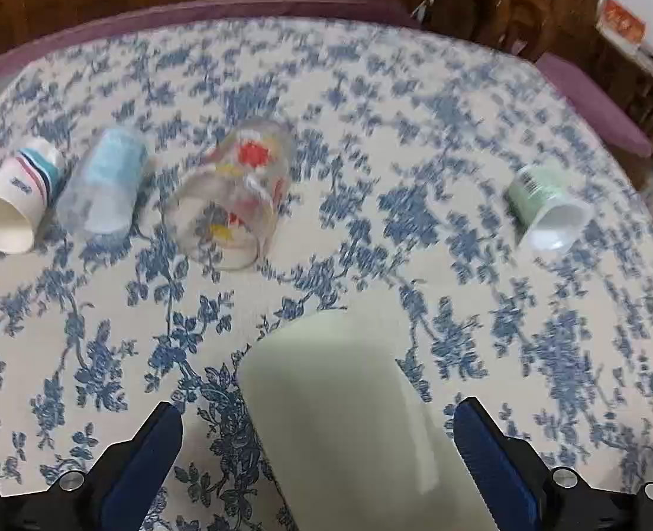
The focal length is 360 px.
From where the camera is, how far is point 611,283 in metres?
0.289

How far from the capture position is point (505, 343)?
9.30 inches

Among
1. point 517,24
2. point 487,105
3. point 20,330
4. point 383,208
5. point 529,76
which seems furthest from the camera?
point 517,24

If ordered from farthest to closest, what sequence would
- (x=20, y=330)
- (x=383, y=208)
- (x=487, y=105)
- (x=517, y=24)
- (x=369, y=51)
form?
(x=517, y=24) → (x=369, y=51) → (x=487, y=105) → (x=383, y=208) → (x=20, y=330)

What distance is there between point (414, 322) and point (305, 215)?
0.370ft

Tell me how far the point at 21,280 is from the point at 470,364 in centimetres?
34.4

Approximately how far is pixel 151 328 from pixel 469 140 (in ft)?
1.183

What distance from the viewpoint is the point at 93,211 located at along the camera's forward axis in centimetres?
22.4

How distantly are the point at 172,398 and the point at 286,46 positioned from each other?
0.472m

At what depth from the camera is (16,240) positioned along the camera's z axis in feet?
0.716

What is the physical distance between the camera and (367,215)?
0.283 m

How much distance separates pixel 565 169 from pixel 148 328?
19.01 inches

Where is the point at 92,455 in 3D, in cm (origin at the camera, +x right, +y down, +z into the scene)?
(-13.9, 10.8, 16.0)

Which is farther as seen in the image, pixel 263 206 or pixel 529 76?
pixel 529 76

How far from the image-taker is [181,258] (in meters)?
0.241

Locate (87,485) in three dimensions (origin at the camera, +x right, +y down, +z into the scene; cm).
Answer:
(-5.7, 5.0, 6.0)

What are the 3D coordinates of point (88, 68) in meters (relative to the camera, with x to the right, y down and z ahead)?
(-0.351, -0.309, 0.402)

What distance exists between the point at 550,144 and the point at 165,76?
509 millimetres

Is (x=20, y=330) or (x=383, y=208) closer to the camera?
(x=20, y=330)

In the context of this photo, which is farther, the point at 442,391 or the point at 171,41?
the point at 171,41

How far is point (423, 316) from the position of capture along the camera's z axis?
240 mm

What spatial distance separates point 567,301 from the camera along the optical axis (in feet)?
0.874

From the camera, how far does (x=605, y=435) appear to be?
20.2 cm
